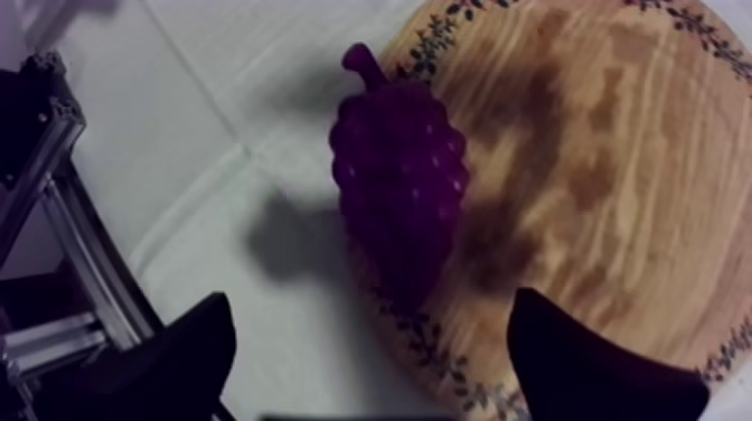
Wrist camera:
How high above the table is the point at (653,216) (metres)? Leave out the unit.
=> 0.000
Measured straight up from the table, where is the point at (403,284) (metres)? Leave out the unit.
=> 0.032
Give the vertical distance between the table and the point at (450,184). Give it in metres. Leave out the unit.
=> 0.044
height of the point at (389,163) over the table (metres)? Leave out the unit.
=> 0.053
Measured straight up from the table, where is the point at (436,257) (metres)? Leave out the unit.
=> 0.035
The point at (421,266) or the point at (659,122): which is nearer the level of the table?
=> point at (659,122)
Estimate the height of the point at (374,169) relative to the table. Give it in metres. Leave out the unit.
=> 0.052
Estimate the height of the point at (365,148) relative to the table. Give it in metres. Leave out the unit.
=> 0.053
